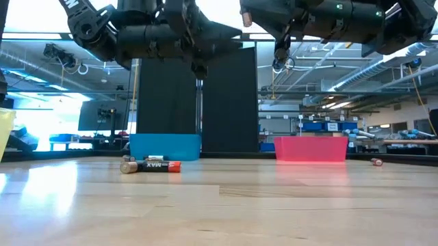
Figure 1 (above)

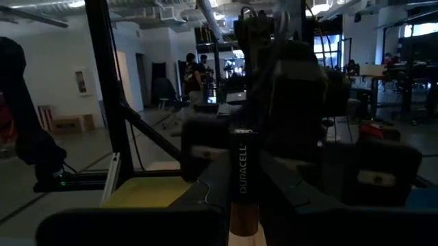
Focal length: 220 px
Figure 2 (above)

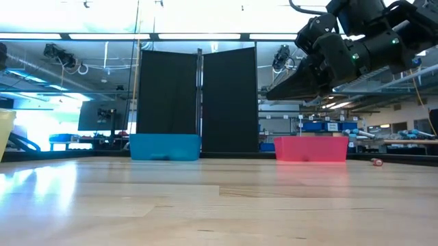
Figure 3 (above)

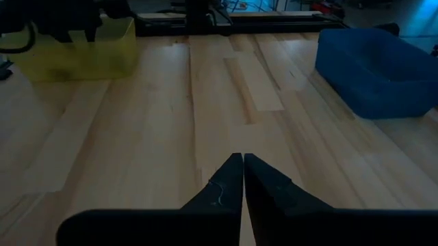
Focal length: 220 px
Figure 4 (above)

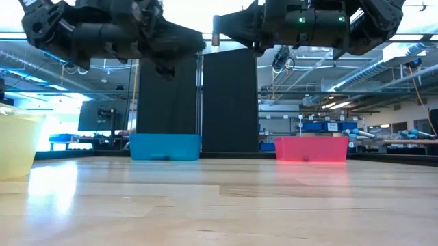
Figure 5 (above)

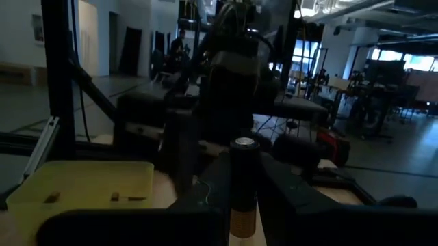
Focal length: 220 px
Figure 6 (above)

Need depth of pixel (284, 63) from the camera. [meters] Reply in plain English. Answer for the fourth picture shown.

The depth of pixel (284, 63) is 0.44 m.

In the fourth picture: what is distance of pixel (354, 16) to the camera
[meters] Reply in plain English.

The distance from the camera to pixel (354, 16) is 3.44 m.

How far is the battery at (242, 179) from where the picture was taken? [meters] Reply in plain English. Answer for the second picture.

The camera sees the battery at (242, 179) at a depth of 0.10 m.

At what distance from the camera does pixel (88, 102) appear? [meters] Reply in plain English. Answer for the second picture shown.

From the lens, pixel (88, 102) is about 5.17 m away.

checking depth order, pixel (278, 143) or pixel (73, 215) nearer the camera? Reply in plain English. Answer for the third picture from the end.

Checking pixel (278, 143) against pixel (73, 215), the one with less depth is pixel (73, 215).

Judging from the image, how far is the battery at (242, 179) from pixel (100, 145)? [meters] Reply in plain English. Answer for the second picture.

Straight-line distance, the battery at (242, 179) to pixel (100, 145): 4.50 m.

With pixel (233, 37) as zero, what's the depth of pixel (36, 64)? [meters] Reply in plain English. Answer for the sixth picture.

Pixel (36, 64) is more remote from the camera than pixel (233, 37) by 4.33 m.

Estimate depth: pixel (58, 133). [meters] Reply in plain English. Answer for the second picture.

Pixel (58, 133) lies at roughly 5.07 m from the camera.

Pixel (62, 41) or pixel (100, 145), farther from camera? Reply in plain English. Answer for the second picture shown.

Between pixel (62, 41) and pixel (100, 145), the greater distance from the camera belongs to pixel (62, 41).

